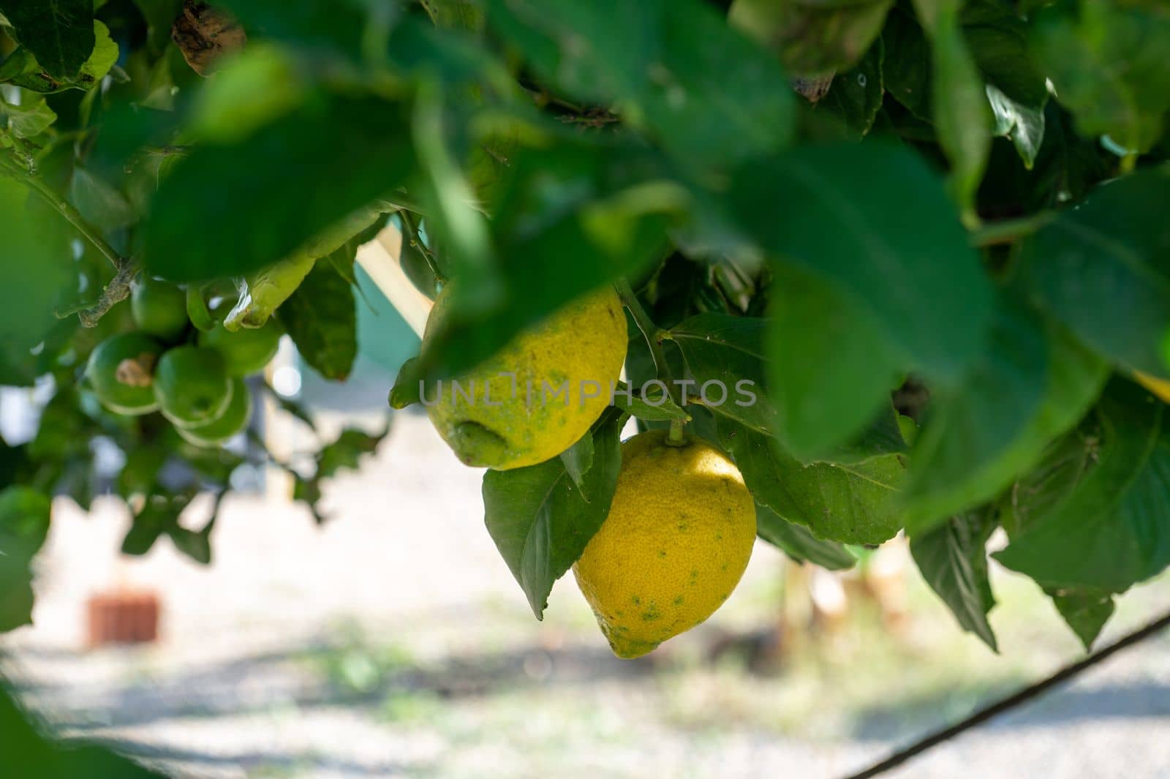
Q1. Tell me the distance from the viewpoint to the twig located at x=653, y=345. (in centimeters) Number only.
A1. 74.5

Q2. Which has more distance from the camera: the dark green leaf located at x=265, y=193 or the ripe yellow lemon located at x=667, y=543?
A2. ripe yellow lemon

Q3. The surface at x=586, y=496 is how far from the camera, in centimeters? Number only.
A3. 72.7

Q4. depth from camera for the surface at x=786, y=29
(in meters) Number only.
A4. 0.531

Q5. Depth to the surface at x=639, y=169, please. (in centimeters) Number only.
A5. 45.6

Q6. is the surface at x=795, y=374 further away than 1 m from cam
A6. No

